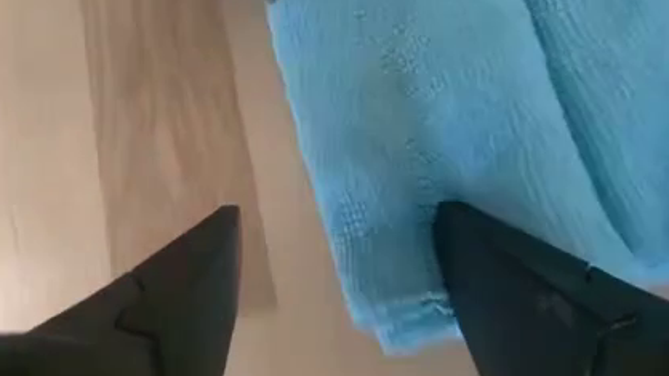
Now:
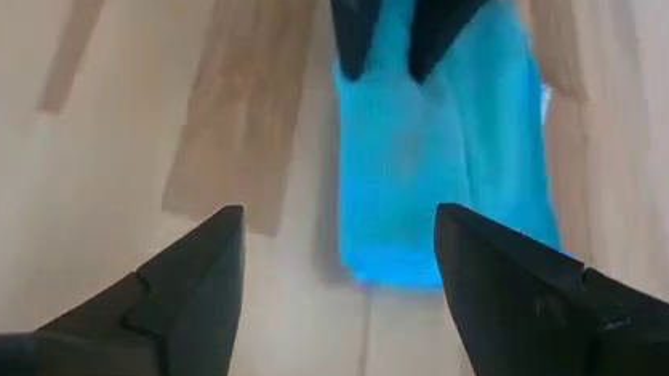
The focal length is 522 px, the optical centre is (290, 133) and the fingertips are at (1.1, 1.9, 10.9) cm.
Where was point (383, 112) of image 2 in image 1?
[334, 17]
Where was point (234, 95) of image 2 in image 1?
[147, 122]
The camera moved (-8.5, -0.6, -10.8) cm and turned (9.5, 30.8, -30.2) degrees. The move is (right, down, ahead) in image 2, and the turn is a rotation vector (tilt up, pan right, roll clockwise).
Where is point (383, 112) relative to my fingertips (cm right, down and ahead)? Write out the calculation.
Same point in image 1: (334, 17)
Lens distortion: small
Corrected for the turn = (334, 17) rotated by (-9.5, -30.8, 30.2) degrees = (87, 61)
Disparity in x = 87 - 383 = -296 px
Pixels from centre = 87 - 290 = -203 px
Depth = (focal length × move right - pixels from centre × move ahead) / disparity = (522 × (-8.5) - (-203) × (-10.8)) / (-296) = (-4437 - 2192.4) / (-296) = -6629.4 / (-296) = 22.4 cm
Right of the camera = (x - centre x) × depth / focal length = (383 - 290) × 22.4 / 522 = 4.0 cm
Down from the camera = (y - centre y) × depth / focal length = (112 - 133) × 22.4 / 522 = -0.9 cm
Offset = (right, down, depth) - fingertips = (4.0, -0.9, 22.4) - (1.1, 1.9, 10.9) = (2.9, -2.8, 11.5) cm
Between the fingers? no
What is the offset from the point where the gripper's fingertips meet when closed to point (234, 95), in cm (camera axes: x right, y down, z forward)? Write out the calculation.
Same point in image 1: (147, 122)
Lens distortion: small
Corrected for the turn = (147, 122) rotated by (-9.5, -30.8, 30.2) degrees = (-221, 30)
Disparity in x = -221 - 234 = -455 px
Pixels from centre = -221 - 290 = -511 px
Depth = (focal length × move right - pixels from centre × move ahead) / disparity = (522 × (-8.5) - (-511) × (-10.8)) / (-455) = (-4437 - 5518.8) / (-455) = -9955.8 / (-455) = 21.9 cm
Right of the camera = (x - centre x) × depth / focal length = (234 - 290) × 21.9 / 522 = -2.3 cm
Down from the camera = (y - centre y) × depth / focal length = (95 - 133) × 21.9 / 522 = -1.6 cm
Offset = (right, down, depth) - fingertips = (-2.3, -1.6, 21.9) - (1.1, 1.9, 10.9) = (-3.4, -3.5, 11.0) cm
Between the fingers? no
